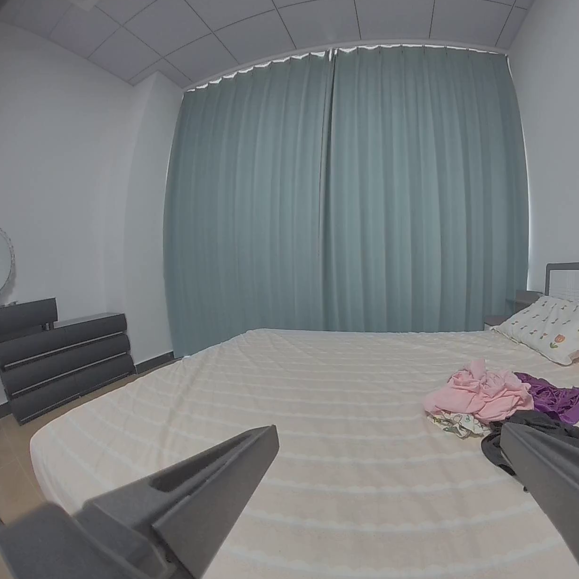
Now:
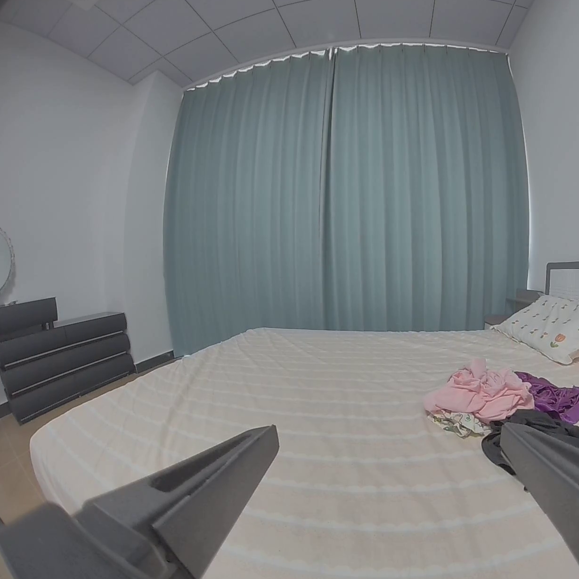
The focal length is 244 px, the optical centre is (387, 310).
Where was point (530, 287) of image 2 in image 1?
[529, 288]
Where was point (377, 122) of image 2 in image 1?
[377, 123]
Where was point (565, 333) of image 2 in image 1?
[565, 334]
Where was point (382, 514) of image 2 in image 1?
[382, 514]
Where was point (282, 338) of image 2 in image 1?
[282, 339]
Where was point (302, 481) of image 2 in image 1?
[302, 481]
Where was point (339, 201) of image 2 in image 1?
[339, 202]
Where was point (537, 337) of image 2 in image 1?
[536, 337]
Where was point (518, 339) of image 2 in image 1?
[518, 340]
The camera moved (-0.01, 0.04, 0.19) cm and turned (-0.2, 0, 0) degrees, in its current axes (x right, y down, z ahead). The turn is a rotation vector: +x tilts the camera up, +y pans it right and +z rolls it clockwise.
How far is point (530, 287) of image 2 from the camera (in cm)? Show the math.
In image 1: (529, 288)
Lens distortion: too large to triangulate
Depth by eye ~ 175.7 cm
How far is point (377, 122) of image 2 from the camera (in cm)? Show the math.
In image 1: (377, 123)
Lens distortion: too large to triangulate
Depth by eye ~ 165.1 cm
